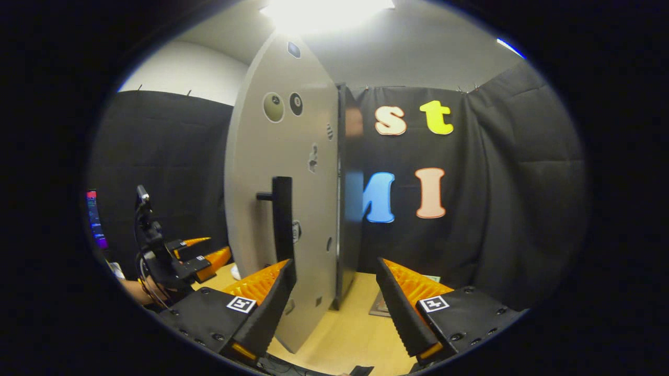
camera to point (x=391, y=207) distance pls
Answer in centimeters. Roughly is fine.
87 cm.
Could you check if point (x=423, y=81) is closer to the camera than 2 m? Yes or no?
Yes.
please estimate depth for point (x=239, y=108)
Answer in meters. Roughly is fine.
0.13 m.
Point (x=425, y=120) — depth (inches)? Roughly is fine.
32 in.
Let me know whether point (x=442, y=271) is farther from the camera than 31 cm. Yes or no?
Yes.
